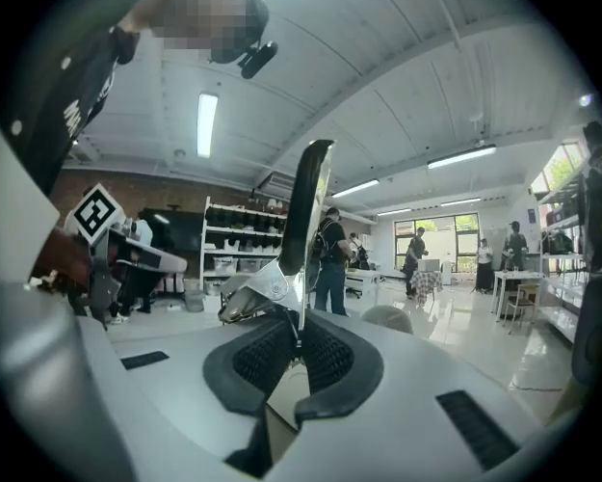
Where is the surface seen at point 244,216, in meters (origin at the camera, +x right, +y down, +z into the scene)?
(-1.117, -0.481, 2.714)

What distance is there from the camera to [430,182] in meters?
2.722

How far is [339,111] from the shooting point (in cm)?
129.6

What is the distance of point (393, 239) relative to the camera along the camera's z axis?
15.937 ft

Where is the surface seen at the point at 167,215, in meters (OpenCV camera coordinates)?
(-2.401, -0.444, 2.024)

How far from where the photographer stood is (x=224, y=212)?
8.173ft

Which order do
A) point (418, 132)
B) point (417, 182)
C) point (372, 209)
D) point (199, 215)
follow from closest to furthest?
point (418, 132) → point (199, 215) → point (417, 182) → point (372, 209)

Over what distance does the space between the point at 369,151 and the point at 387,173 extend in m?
0.682

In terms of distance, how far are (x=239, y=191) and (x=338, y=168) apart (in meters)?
2.358

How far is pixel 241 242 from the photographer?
2.688m

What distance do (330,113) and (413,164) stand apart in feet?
6.227

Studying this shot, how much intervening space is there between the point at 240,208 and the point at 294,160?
1.437 meters

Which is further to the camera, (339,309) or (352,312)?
(352,312)

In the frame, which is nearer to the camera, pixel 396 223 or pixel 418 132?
pixel 418 132

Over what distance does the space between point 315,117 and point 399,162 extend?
75.41 inches

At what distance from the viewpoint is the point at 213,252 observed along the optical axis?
237.7 cm

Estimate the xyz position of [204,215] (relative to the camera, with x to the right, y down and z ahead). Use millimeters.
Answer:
(-1725, -451, 2294)

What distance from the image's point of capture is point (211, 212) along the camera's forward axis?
2.345 meters

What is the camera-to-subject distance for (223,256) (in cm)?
255.7

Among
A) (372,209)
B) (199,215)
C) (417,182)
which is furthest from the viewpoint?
(372,209)

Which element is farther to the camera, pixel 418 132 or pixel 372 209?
pixel 372 209

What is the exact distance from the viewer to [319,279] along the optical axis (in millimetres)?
1983

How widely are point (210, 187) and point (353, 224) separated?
15.900ft
